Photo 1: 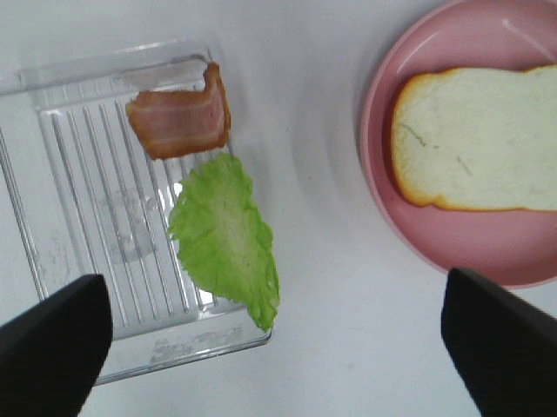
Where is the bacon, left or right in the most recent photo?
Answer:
left
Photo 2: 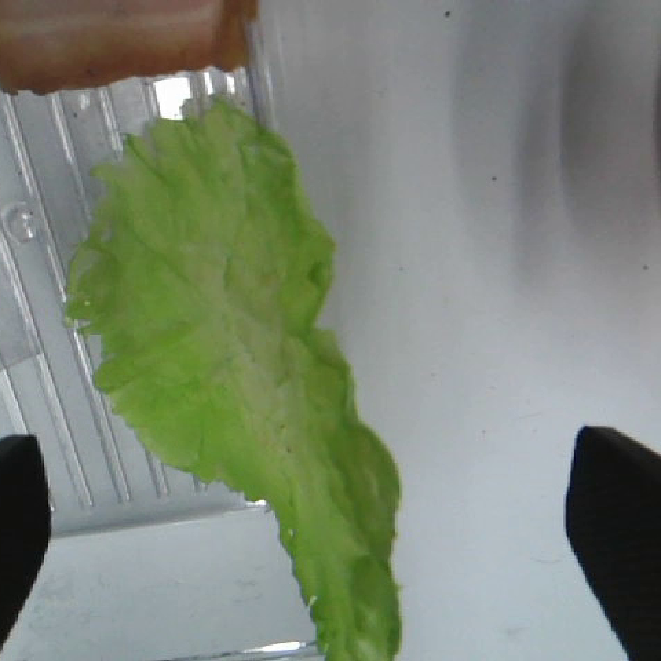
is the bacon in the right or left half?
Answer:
left
